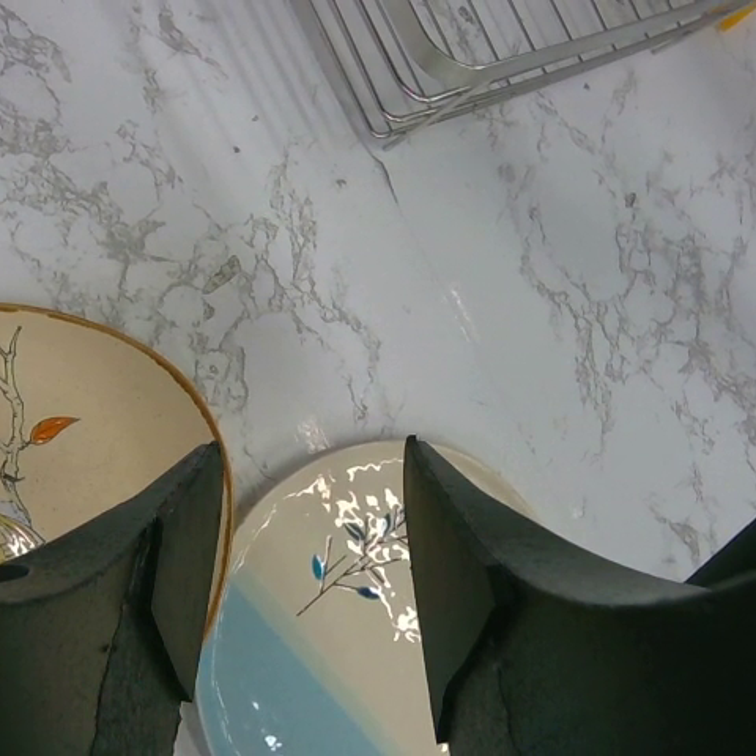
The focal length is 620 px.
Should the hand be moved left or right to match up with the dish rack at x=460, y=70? Right, no doubt.
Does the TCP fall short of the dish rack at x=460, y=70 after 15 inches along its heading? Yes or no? no
